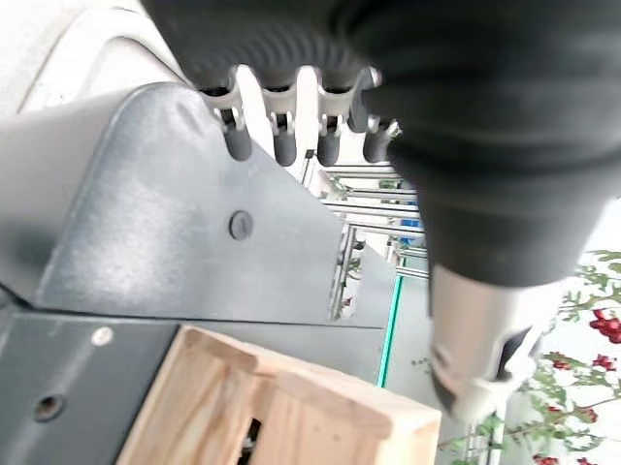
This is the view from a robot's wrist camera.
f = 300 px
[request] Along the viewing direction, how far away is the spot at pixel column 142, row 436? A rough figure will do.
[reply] 15 cm
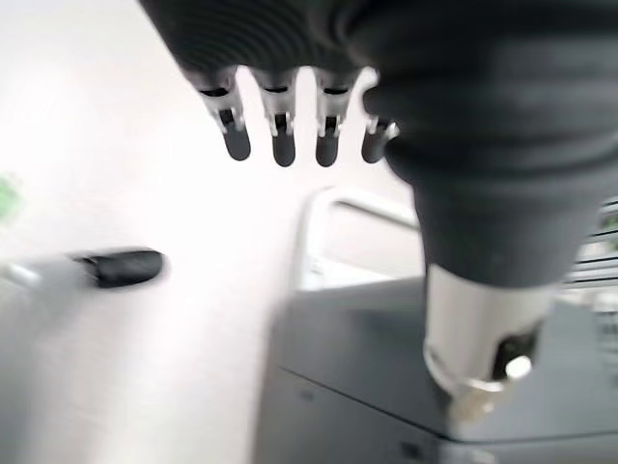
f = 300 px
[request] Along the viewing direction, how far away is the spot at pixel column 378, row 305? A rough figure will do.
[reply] 30 cm
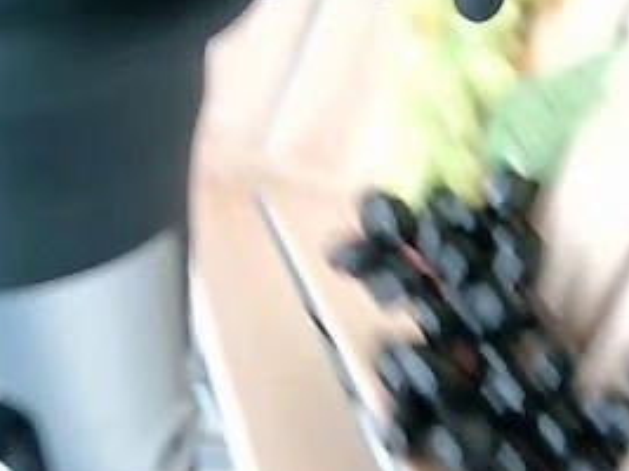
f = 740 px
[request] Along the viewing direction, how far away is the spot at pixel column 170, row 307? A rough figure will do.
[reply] 10 cm
